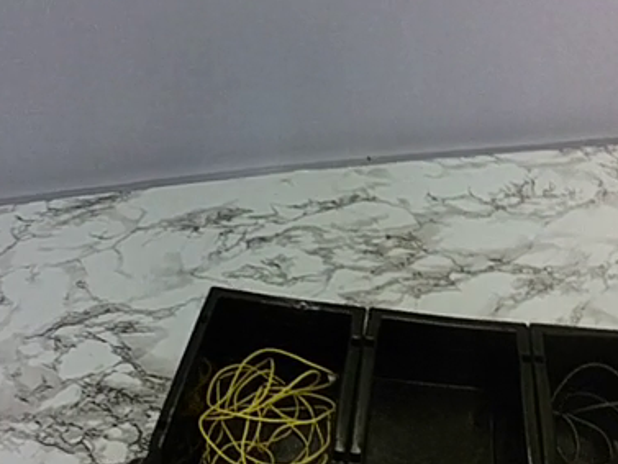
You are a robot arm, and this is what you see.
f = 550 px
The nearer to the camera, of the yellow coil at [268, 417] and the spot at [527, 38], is the yellow coil at [268, 417].
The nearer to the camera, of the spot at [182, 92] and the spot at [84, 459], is the spot at [84, 459].
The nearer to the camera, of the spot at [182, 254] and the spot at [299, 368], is the spot at [299, 368].
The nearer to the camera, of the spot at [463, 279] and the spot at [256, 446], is the spot at [256, 446].
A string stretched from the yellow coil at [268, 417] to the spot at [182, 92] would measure 0.384 m.
